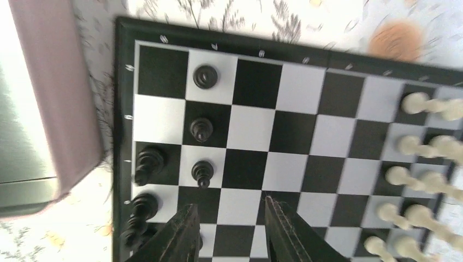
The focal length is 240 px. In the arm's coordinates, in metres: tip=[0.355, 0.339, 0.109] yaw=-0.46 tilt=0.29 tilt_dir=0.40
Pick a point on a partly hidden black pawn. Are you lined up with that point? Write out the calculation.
Partly hidden black pawn: pixel (205, 75)
Going straight down, the gripper lands at: (218, 156)
Error right in the picture ~ -0.007 m
Error up in the picture ~ 0.058 m
Picture right, in the arm's axes = (cos(yaw), sin(yaw)) = (cos(-0.46), sin(-0.46)) = (0.896, -0.444)
Picture up, in the arm's axes = (-sin(yaw), cos(yaw)) = (0.444, 0.896)
Move = error right * picture right + error up * picture up = -0.007 * (0.896, -0.444) + 0.058 * (0.444, 0.896) = (0.019, 0.055) m
Target = tip + move = (0.355, 0.339) + (0.019, 0.055) = (0.374, 0.394) m
Length of the move = sqrt(0.019**2 + 0.055**2) = 0.058 m
Lined up (within 0.02 m)? 0.058 >= 0.02, so no
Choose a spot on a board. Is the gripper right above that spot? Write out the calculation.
Board: pixel (300, 106)
Going straight down, the gripper lands at: (218, 156)
Error right in the picture ~ 0.061 m
Error up in the picture ~ 0.035 m
Picture right, in the arm's axes = (cos(yaw), sin(yaw)) = (cos(-0.46), sin(-0.46)) = (0.896, -0.444)
Picture up, in the arm's axes = (-sin(yaw), cos(yaw)) = (0.444, 0.896)
Move = error right * picture right + error up * picture up = 0.061 * (0.896, -0.444) + 0.035 * (0.444, 0.896) = (0.070, 0.004) m
Target = tip + move = (0.355, 0.339) + (0.070, 0.004) = (0.425, 0.343) m
Length of the move = sqrt(0.070**2 + 0.004**2) = 0.070 m
Lined up (within 0.02 m)? 0.070 >= 0.02, so no
